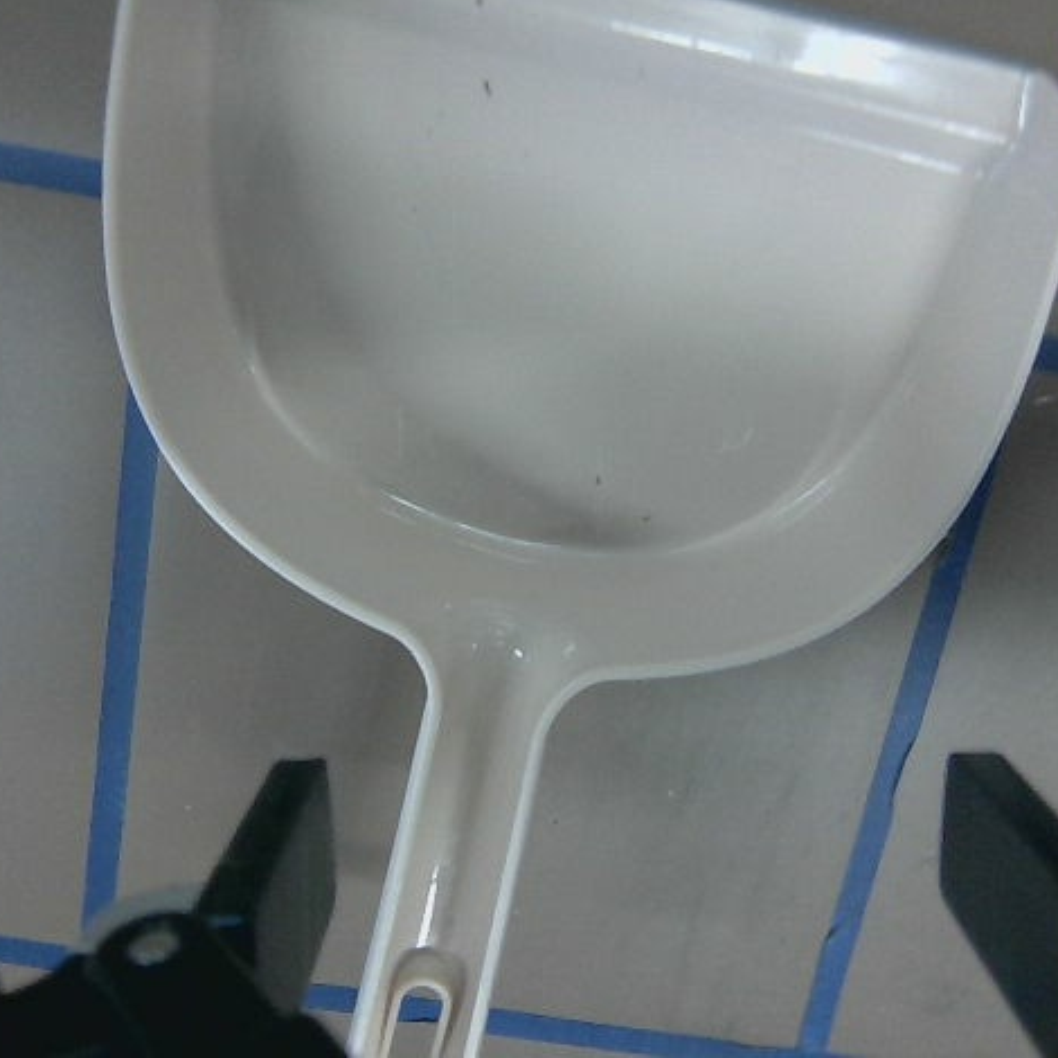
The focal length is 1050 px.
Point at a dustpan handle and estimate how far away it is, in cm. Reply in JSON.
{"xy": [494, 687], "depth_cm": 27.2}
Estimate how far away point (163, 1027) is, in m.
0.087
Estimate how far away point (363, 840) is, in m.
0.326
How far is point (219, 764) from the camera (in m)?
0.319
